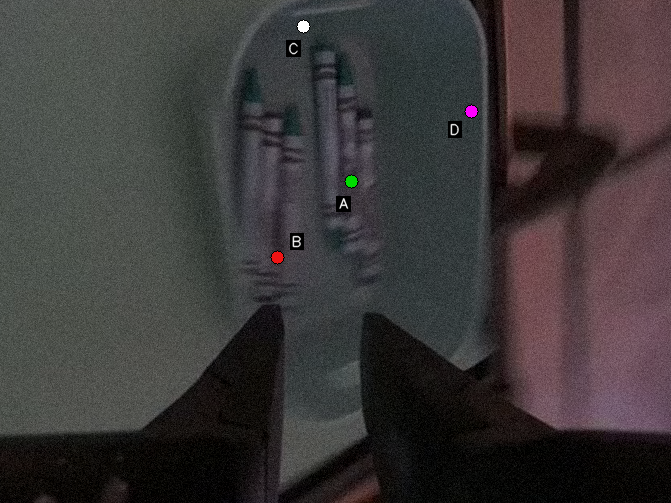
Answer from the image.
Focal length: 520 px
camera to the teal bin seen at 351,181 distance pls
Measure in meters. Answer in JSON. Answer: {"value_m": 0.249}
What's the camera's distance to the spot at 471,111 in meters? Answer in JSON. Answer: {"value_m": 0.234}
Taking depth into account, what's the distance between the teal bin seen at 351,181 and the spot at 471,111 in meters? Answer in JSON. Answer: {"value_m": 0.061}
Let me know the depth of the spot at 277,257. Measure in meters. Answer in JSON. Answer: {"value_m": 0.237}
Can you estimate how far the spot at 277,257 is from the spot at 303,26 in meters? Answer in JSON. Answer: {"value_m": 0.098}
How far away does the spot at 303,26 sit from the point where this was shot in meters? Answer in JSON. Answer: {"value_m": 0.209}
